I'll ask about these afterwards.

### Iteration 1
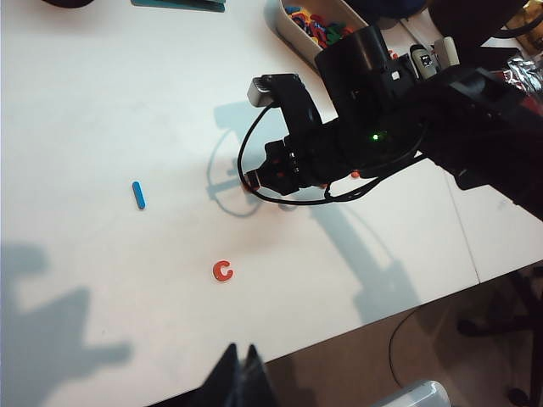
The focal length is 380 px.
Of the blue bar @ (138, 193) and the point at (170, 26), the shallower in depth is the blue bar @ (138, 193).
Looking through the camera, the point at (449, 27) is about 29.6in away.
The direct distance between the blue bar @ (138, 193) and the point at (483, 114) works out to 13.7in.

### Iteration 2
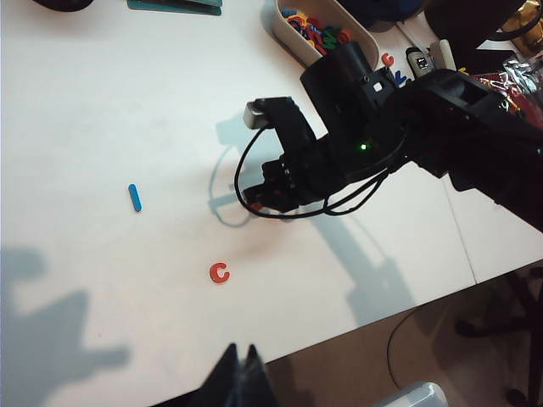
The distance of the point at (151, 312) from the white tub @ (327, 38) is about 18.7in.
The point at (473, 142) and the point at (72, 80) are 16.7in apart.
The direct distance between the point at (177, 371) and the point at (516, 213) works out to 13.9in.

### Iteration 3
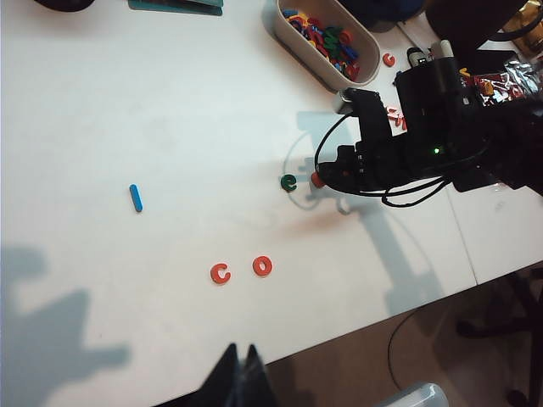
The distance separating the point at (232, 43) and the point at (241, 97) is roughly 3.3in.
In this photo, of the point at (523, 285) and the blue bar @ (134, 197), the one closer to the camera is the blue bar @ (134, 197).
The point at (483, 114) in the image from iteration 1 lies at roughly 9.9in from the camera.
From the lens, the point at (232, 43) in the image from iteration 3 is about 21.8in away.
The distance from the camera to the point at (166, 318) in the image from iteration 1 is 16.6in.
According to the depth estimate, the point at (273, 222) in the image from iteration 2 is 20.0in from the camera.
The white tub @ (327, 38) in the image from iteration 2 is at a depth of 24.0in.
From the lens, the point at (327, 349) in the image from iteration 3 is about 55.2in away.
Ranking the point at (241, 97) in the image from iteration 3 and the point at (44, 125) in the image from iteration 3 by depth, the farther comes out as the point at (241, 97) in the image from iteration 3.
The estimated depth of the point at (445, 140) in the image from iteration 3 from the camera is 14.1in.
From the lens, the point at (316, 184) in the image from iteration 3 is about 21.7in away.
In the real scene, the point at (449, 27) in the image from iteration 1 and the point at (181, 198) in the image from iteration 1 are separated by 24.9in, point to point.
